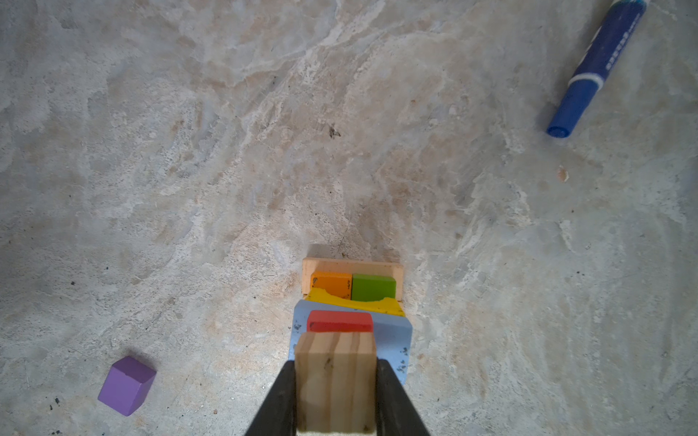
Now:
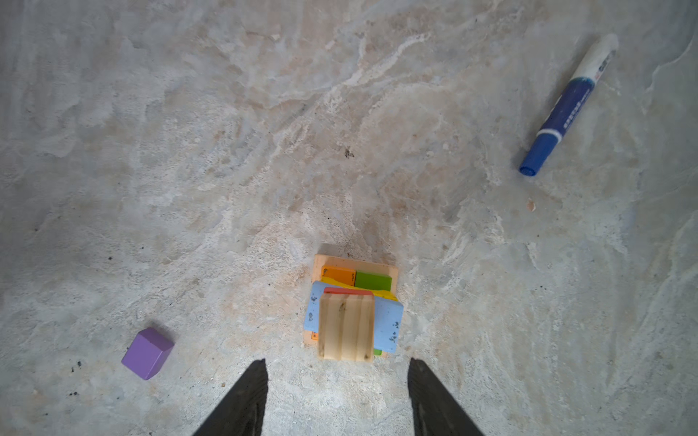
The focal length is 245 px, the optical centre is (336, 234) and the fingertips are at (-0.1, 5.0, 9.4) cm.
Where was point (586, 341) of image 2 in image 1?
[635, 332]
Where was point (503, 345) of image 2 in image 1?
[534, 345]
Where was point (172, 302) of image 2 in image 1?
[147, 326]
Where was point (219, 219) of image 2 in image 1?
[189, 227]
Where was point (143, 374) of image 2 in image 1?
[123, 410]
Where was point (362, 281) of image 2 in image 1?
[360, 290]
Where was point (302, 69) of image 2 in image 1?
[268, 32]
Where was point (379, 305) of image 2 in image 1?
[382, 329]
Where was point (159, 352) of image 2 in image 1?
[138, 385]
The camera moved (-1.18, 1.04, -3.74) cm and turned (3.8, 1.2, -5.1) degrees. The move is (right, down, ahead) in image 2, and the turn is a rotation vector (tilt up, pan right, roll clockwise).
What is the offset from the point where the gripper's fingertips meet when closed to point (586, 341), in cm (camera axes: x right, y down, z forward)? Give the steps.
Same point in image 1: (635, 332)
Lens distortion: small
Corrected for the turn = (635, 332) rotated by (-3.8, -1.2, 5.1) degrees = (621, 375)
Shift in x = 621 - 586 = 35 px
Pixels from centre = 621 - 336 = 285 px
Depth = (focal length · move right - pixels from centre · move ahead) / shift = (245 · (-1.18) - 285 · (-3.74)) / 35 = (-289.1 - (-1065.9)) / 35 = 776.8 / 35 = 22.2 cm
Right of the camera ≈ 22.9 cm
Down from the camera ≈ 9.1 cm
From the fingertips = (right, down, depth) - fingertips = (22.9, 9.1, 22.2) - (-0.1, 5.0, 9.4) = (23.0, 4.1, 12.8) cm
Would the fingertips close on that exact spot? no
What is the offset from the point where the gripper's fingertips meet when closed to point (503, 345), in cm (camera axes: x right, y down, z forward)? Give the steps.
Same point in image 1: (534, 345)
Lens distortion: small
Corrected for the turn = (534, 345) rotated by (-3.8, -1.2, 5.1) degrees = (521, 381)
Shift in y = 381 - 345 = 36 px
Pixels from centre = 381 - 234 = 147 px
Depth = (focal length · move down - pixels from centre · move ahead) / shift = (245 · 1.04 - 147 · (-3.74)) / 36 = (254.8 - (-549.78)) / 36 = 804.58 / 36 = 22.3 cm
Right of the camera ≈ 15.3 cm
Down from the camera ≈ 9.5 cm
From the fingertips = (right, down, depth) - fingertips = (15.3, 9.5, 22.3) - (-0.1, 5.0, 9.4) = (15.4, 4.5, 12.9) cm
Would the fingertips close on that exact spot? no
